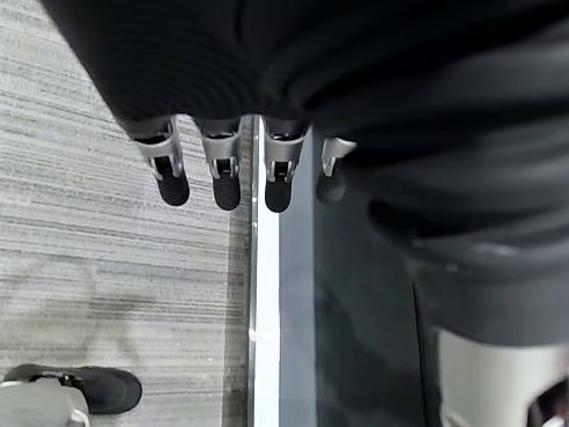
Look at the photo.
Is the separation between the surface at (293, 373) and the camera under 25 centimetres? No.
Need to know the nearer one: the surface at (226, 339) or the surface at (384, 232). The surface at (384, 232).
Could you work out the distance between the surface at (180, 416) and the surface at (118, 206)? Answer in cm. No need to be exact. Spell it out. Thirty-seven centimetres.
Depth comparison between the surface at (180, 416) and the surface at (555, 236): which is farther? The surface at (180, 416).
Judging from the image, how far is the surface at (555, 236) from the surface at (226, 339)? Answer in cm. No need to be exact. Spell it out. Sixty-five centimetres.
Range to the surface at (118, 206)? Answer in cm. No need to be exact. Spell it out. Sixty-three centimetres.
How far away does the surface at (73, 164) sit from the point where this was shot? Answer in cm. No need to be exact. Spell it out. Sixty-two centimetres.
